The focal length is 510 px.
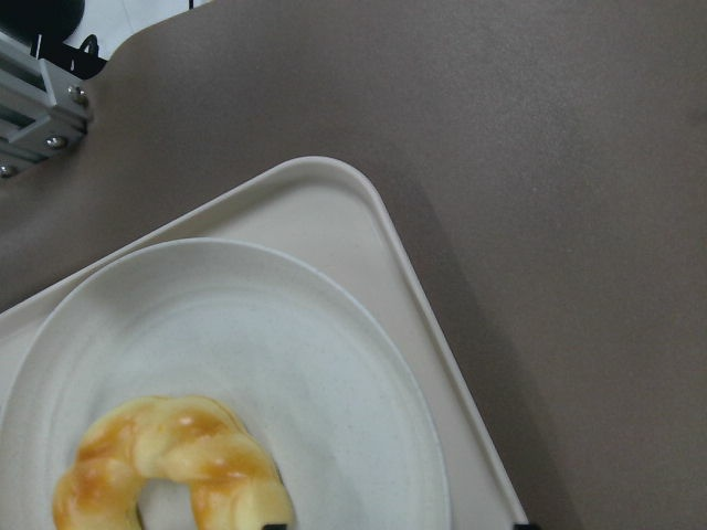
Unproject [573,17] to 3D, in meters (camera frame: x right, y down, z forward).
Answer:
(0.090, -0.101, 0.208)

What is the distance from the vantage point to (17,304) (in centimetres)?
26.2

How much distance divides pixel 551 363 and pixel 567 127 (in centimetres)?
9.4

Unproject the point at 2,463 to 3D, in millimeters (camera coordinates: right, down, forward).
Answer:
(-148, 84, 213)

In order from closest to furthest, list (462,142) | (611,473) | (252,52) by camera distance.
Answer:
(611,473) < (462,142) < (252,52)

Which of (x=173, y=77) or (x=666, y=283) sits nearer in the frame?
(x=666, y=283)

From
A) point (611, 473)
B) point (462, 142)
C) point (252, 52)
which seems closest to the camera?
point (611, 473)

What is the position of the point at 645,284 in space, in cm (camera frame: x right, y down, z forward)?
(10.9, 0.8, 19.2)

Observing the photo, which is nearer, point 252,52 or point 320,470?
point 320,470

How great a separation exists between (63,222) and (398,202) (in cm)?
17.2

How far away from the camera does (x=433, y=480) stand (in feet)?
0.59

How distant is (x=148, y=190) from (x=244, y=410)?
0.394 feet

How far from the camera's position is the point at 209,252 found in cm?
20.6

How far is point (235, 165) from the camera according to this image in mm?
240

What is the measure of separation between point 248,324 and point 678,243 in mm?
168

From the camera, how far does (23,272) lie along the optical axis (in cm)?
26.2

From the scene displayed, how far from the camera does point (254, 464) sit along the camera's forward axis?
0.18 metres

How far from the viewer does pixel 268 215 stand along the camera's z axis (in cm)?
23.0

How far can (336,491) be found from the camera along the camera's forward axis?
0.621ft

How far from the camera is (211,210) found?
0.754 ft

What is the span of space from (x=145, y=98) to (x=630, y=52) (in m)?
0.22

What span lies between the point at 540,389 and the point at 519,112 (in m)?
0.11

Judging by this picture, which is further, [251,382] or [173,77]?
[173,77]
